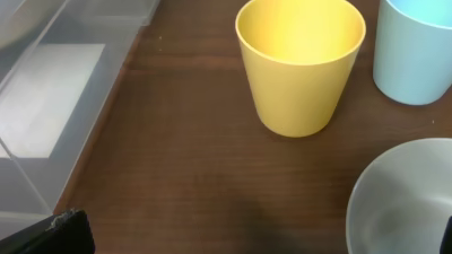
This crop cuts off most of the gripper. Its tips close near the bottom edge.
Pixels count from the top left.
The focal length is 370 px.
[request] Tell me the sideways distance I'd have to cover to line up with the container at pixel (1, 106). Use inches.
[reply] Left: 4.6 inches
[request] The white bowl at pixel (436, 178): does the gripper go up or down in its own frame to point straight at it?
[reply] Down
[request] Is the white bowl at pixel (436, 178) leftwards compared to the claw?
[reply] No
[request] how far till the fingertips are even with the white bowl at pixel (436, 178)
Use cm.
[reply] 10.9 centimetres
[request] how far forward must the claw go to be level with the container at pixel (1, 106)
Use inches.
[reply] 3.1 inches
